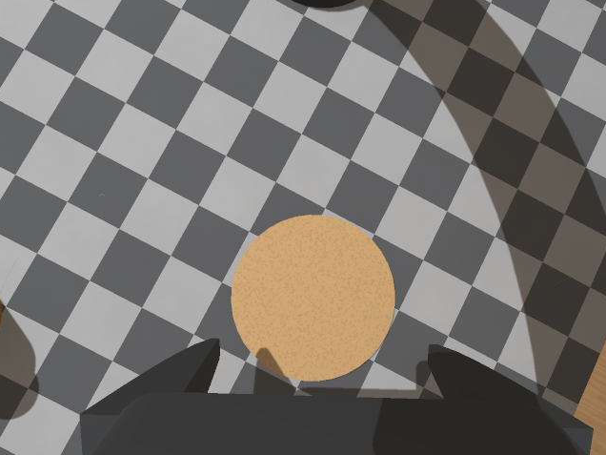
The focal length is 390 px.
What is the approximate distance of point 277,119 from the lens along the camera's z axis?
242 mm

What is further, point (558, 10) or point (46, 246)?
point (558, 10)

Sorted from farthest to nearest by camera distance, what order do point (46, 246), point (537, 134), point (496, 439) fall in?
point (537, 134) → point (46, 246) → point (496, 439)

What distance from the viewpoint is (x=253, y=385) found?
0.230m

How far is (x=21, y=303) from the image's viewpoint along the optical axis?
8.89 inches

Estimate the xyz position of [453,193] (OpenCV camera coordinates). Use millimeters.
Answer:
(96, -22, 246)

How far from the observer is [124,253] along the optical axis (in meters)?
0.231

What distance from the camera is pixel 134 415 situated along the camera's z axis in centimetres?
9.0

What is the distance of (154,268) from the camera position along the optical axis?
0.232 m

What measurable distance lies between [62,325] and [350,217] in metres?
0.183

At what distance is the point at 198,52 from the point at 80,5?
78 millimetres

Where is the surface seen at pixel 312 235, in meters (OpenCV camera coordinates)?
(0.006, 0.005, 0.234)

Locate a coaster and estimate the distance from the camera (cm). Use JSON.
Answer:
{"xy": [313, 298], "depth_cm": 23.2}

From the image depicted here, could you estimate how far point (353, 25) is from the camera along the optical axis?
0.249 metres

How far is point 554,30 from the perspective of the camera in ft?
0.844

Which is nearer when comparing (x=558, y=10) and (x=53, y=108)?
(x=53, y=108)

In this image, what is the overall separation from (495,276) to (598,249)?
7.1 centimetres

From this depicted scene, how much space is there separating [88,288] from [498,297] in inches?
9.89
